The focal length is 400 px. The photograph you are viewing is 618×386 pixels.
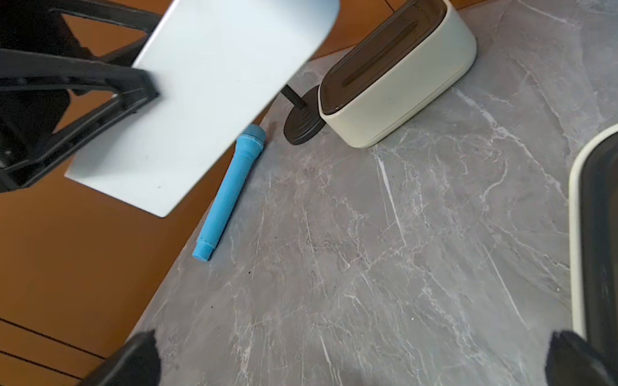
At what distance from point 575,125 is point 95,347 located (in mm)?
787

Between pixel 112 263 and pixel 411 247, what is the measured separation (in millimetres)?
581

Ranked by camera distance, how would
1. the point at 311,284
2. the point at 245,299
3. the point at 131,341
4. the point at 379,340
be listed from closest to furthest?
1. the point at 131,341
2. the point at 379,340
3. the point at 311,284
4. the point at 245,299

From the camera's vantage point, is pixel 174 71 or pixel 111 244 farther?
pixel 111 244

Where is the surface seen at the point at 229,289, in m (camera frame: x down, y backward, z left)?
(0.117, -0.581, 0.104)

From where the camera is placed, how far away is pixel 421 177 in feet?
1.349

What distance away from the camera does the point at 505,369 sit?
0.876 ft

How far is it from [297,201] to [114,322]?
419 millimetres

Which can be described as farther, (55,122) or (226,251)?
(226,251)

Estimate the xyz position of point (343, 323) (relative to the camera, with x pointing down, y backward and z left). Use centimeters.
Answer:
(11.1, -39.3, -3.5)

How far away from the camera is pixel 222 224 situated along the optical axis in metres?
0.682

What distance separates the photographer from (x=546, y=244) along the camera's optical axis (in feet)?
0.925

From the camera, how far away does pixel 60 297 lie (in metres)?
0.724

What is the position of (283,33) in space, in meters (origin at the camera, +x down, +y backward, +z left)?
(-0.067, -0.173, 0.011)

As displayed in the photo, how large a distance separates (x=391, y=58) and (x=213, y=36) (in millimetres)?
312

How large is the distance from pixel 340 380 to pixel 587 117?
0.294 m

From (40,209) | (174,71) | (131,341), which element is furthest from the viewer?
(40,209)

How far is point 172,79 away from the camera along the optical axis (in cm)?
19.0

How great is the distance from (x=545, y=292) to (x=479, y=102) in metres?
0.204

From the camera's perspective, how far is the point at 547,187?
0.985 feet

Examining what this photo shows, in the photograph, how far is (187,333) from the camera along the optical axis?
1.980 feet

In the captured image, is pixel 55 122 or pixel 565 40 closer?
pixel 55 122

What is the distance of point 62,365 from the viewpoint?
736 millimetres
